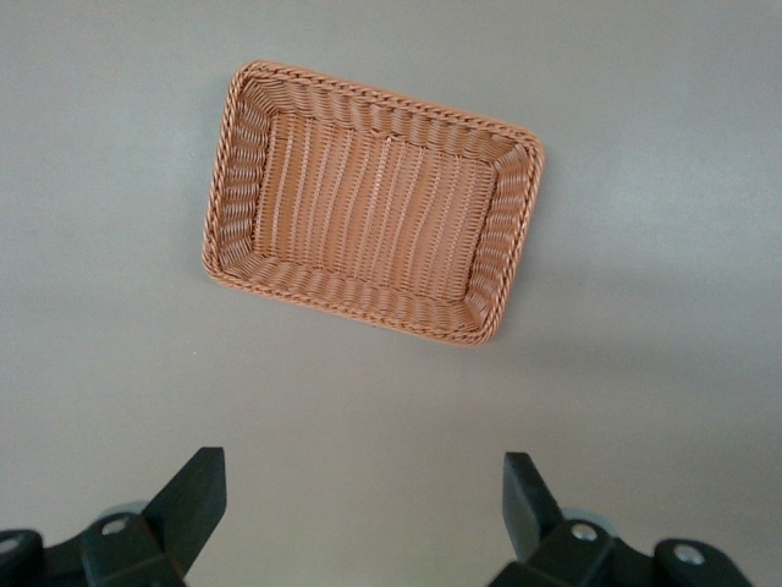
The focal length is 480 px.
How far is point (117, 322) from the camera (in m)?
0.608
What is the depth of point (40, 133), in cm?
56.7
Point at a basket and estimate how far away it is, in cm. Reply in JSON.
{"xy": [370, 204], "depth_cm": 57.2}
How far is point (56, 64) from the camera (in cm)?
55.2
